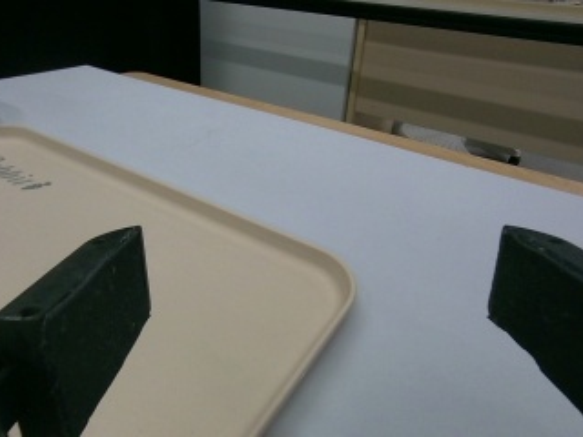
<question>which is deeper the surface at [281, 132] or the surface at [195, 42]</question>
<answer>The surface at [195, 42]</answer>
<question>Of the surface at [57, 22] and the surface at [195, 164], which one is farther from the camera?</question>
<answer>The surface at [57, 22]</answer>
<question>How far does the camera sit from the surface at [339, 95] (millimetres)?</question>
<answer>1486 millimeters</answer>
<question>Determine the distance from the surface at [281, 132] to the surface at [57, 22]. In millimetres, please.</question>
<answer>853 millimeters</answer>
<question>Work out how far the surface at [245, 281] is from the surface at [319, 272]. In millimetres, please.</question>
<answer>43 millimeters</answer>
